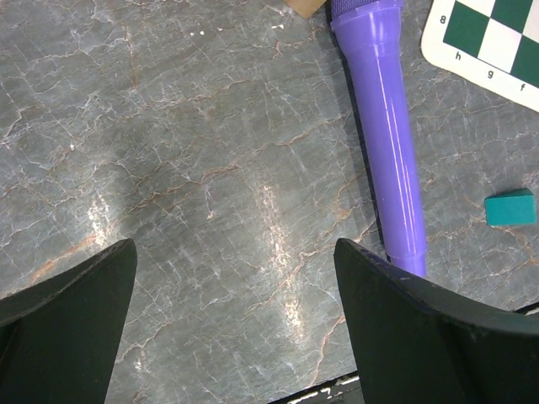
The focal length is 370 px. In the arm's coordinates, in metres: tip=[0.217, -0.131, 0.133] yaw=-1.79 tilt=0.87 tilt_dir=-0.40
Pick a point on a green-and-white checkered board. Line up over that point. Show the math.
Green-and-white checkered board: pixel (513, 44)
Where the gripper would land: (202, 224)
Gap right in the image ≈ 0.274 m
Gap up in the image ≈ 0.153 m
Image right, in the arm's axes = (cos(yaw), sin(yaw)) = (cos(-1.79), sin(-1.79)) = (-0.217, -0.976)
Image up, in the arm's axes = (-sin(yaw), cos(yaw)) = (0.976, -0.217)
Move = gap right × image right + gap up × image up = 0.274 × (-0.217, -0.976) + 0.153 × (0.976, -0.217) = (0.090, -0.301) m
New position = tip + move = (0.217, -0.131) + (0.090, -0.301) = (0.307, -0.432) m
Length of the move = √(0.090² + (-0.301)²) = 0.314 m
Lined up before moving (within 0.02 m)? 0.314 ≥ 0.02, so no
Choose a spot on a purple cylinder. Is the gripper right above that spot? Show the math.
Purple cylinder: pixel (366, 27)
Where the gripper would land: (202, 224)
Gap right in the image ≈ 0.107 m
Gap up in the image ≈ 0.135 m
Image right, in the arm's axes = (cos(yaw), sin(yaw)) = (cos(-1.79), sin(-1.79)) = (-0.217, -0.976)
Image up, in the arm's axes = (-sin(yaw), cos(yaw)) = (0.976, -0.217)
Move = gap right × image right + gap up × image up = 0.107 × (-0.217, -0.976) + 0.135 × (0.976, -0.217) = (0.109, -0.134) m
New position = tip + move = (0.217, -0.131) + (0.109, -0.134) = (0.326, -0.265) m
Length of the move = √(0.109² + (-0.134)²) = 0.173 m
Lined up (within 0.02 m)? 0.173 ≥ 0.02, so no
